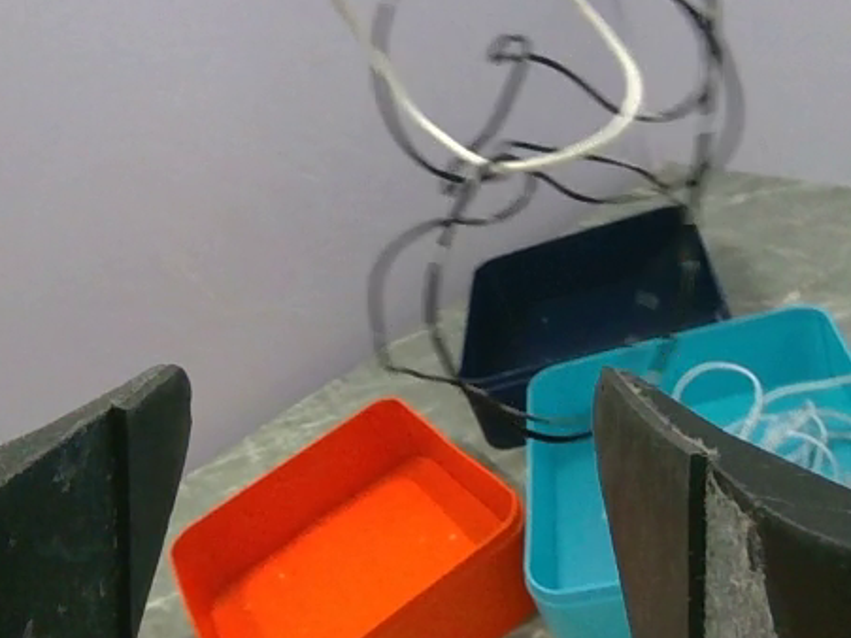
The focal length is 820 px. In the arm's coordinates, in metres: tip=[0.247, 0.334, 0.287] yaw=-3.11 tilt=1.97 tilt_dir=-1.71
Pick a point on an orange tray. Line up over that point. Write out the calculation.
Orange tray: pixel (353, 589)
Spot straight below the gripper: below the picture
Gap right in the picture ≈ -0.147 m
Gap up in the picture ≈ 0.257 m
Picture right, in the arm's axes = (cos(yaw), sin(yaw)) = (cos(-3.11), sin(-3.11)) = (-1.000, -0.032)
Picture up, in the arm's axes = (-sin(yaw), cos(yaw)) = (0.032, -1.000)
Move = gap right * picture right + gap up * picture up = -0.147 * (-1.000, -0.032) + 0.257 * (0.032, -1.000) = (0.155, -0.252) m
New position = tip + move = (0.247, 0.334) + (0.155, -0.252) = (0.402, 0.082) m
Length of the move = sqrt(0.155^2 + (-0.252)^2) = 0.296 m
Lined up before moving (within 0.02 m)? 0.296 >= 0.02, so no
